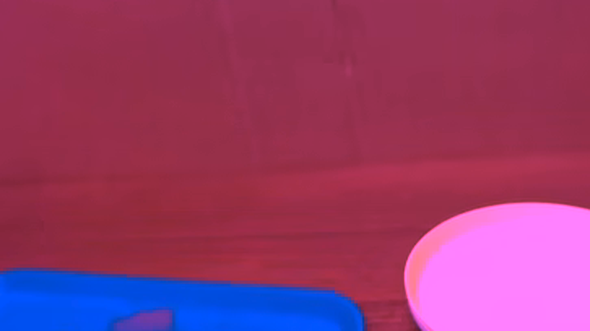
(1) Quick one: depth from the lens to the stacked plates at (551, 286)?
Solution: 368 mm
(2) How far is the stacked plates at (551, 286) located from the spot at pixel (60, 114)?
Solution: 682 mm
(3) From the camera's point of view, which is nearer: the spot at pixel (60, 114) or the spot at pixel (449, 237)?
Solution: the spot at pixel (449, 237)
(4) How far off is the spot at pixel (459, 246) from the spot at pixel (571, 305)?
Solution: 98 mm
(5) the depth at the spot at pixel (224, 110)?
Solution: 689 mm
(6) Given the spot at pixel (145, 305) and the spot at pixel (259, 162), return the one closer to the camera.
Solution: the spot at pixel (145, 305)
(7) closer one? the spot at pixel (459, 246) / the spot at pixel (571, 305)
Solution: the spot at pixel (571, 305)
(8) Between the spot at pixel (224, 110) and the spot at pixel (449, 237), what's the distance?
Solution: 365 mm
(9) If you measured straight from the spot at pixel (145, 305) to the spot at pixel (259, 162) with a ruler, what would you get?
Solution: 282 mm
